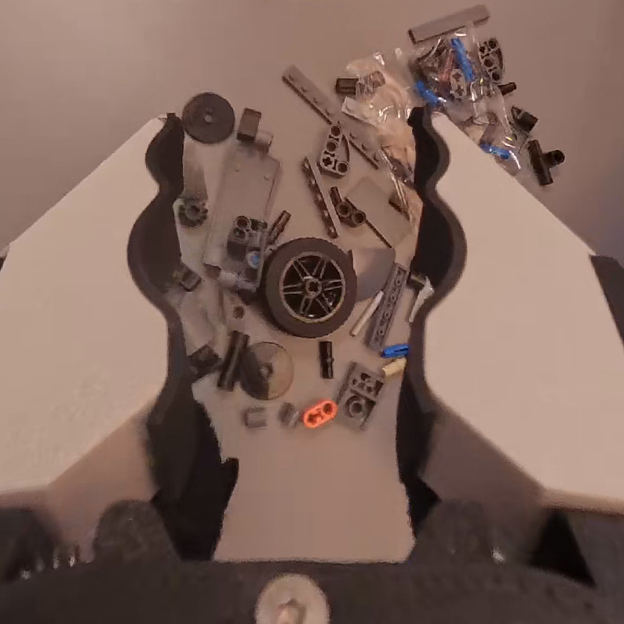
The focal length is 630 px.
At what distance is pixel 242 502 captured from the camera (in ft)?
0.925

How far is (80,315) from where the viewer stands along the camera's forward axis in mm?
82

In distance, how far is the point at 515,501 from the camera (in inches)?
2.78

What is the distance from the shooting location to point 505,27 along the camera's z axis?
1.046 feet

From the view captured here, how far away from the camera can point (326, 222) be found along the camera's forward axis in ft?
0.948

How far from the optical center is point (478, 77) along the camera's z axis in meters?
0.305

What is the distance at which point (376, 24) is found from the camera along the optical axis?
0.985 feet
